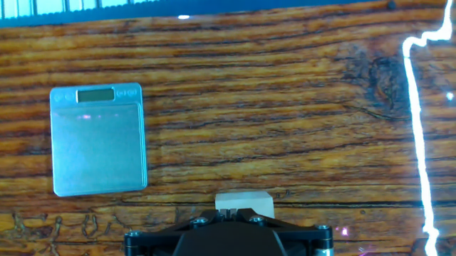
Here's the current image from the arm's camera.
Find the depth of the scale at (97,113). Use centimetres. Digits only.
37.6
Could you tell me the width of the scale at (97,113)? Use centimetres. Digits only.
10.4
